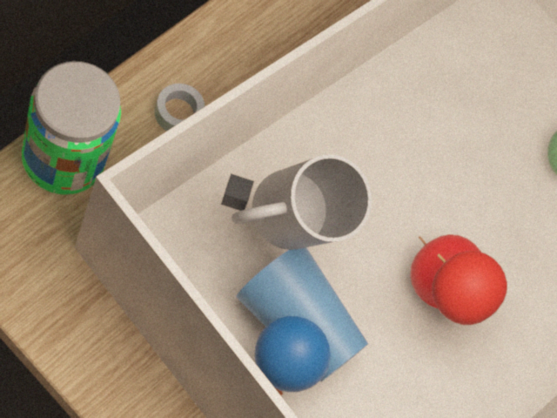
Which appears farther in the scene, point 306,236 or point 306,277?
point 306,277

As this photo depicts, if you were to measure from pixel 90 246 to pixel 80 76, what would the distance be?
15.6 centimetres

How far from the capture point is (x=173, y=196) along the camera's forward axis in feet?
4.205

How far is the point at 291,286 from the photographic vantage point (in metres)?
1.194

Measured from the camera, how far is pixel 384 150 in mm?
1358

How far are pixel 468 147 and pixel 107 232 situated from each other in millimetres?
430

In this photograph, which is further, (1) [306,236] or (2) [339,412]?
(2) [339,412]

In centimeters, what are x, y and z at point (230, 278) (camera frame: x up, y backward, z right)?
(-6.6, -126.5, -4.6)

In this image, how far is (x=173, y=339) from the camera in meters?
1.162

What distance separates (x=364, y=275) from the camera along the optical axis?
1301 mm

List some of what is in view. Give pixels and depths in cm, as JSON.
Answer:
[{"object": "mug", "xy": [318, 202], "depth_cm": 121.5}, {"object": "block", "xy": [237, 192], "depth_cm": 114.6}]

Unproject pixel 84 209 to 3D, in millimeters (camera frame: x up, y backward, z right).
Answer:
(0, -1258, -183)

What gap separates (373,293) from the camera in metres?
1.296

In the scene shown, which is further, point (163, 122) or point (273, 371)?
point (163, 122)

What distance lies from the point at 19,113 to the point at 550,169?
0.922m

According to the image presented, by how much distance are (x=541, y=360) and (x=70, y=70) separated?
0.541 metres

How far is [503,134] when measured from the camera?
1.401 m

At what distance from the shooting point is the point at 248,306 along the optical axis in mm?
1220
